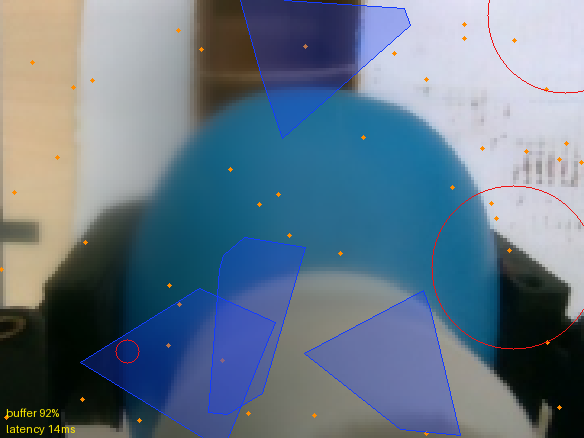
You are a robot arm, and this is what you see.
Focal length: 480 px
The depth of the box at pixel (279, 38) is four hundred thirty-three millimetres.
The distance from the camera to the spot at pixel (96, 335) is seventy-two millimetres.
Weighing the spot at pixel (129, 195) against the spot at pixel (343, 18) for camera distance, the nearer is the spot at pixel (343, 18).
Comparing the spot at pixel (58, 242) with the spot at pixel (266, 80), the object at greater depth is the spot at pixel (58, 242).
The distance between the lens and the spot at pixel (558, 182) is four hundred eighty-eight millimetres.
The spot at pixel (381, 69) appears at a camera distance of four hundred fifty-five millimetres.
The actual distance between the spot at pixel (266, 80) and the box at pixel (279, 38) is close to one hundred fifty-seven millimetres.
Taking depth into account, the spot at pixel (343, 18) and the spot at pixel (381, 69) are one hundred thirty-two millimetres apart.
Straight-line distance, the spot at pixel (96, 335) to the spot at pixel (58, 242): four hundred fifty-one millimetres.
